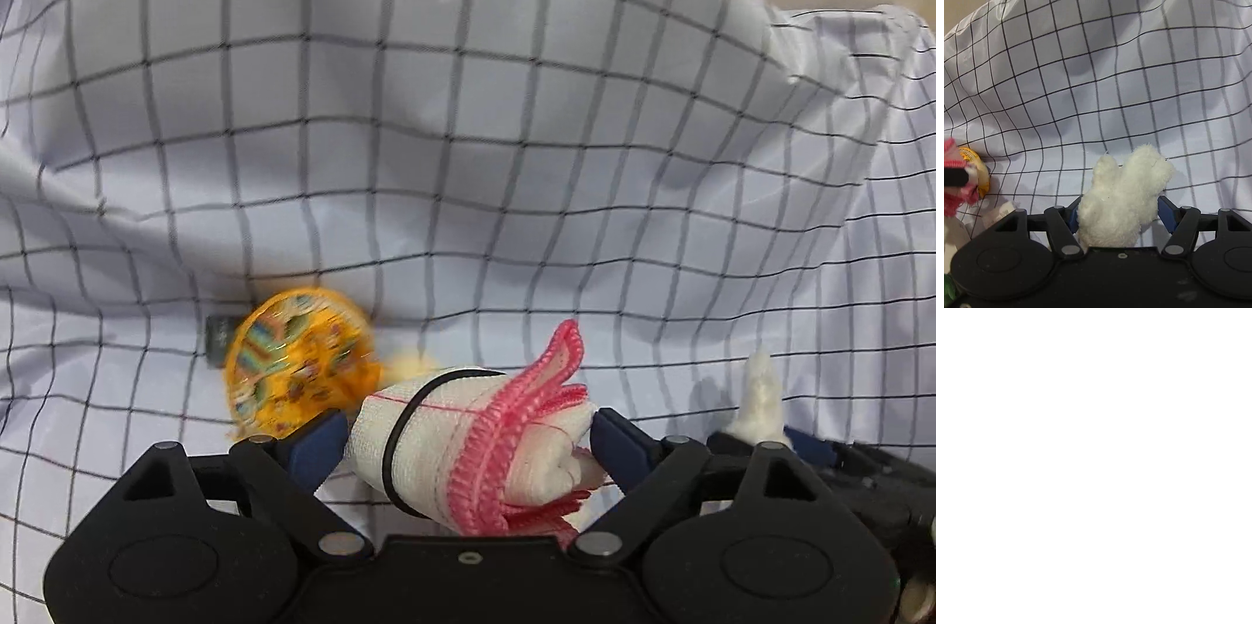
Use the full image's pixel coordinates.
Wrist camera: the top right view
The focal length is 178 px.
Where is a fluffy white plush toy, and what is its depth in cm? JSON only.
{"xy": [1128, 180], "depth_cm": 12.2}
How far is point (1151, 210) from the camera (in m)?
0.121
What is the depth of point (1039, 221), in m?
0.081
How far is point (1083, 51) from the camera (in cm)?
17.3
